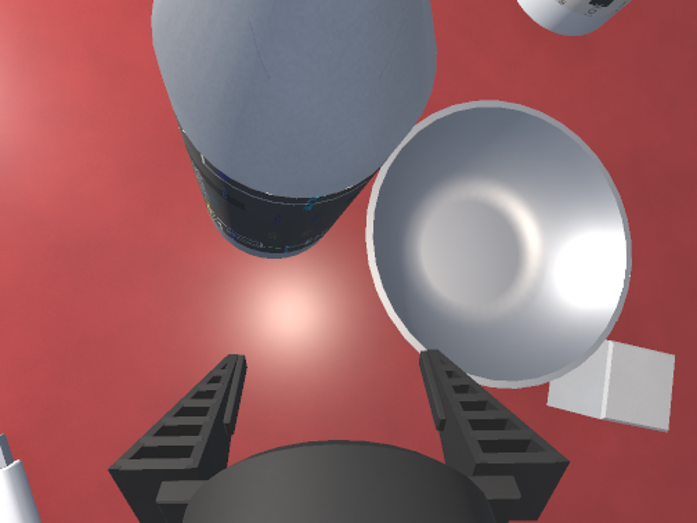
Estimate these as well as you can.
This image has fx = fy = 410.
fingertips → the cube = 127 mm.
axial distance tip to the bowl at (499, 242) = 73 mm.
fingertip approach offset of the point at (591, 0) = 144 mm.
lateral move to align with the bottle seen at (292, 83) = 9 mm to the left.
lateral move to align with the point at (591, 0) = 131 mm to the right.
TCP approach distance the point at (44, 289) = 31 mm.
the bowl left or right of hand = Right.
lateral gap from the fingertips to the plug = 119 mm to the left.
